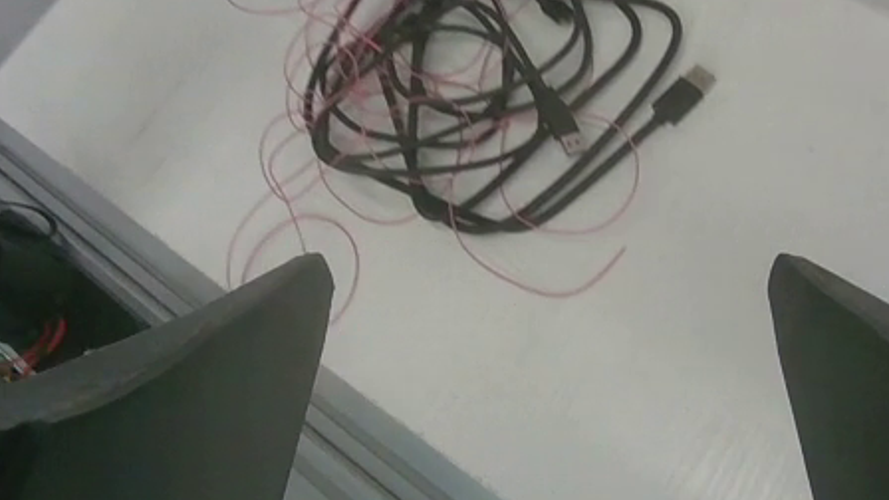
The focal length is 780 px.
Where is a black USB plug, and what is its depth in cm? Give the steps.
Position in the image: (687, 92)
Opposite edges: (658, 120), (706, 72)
Size in the image = √((706 − 658)² + (120 − 72)²) = 68 px
Physical size ≈ 4.4 cm
Distance from the camera = focal length × physical size / size in the image = 780 × 4.4 / 68 = 50.5 cm
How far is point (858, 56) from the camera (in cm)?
46.9
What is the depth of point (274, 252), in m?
0.530
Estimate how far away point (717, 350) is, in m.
0.422
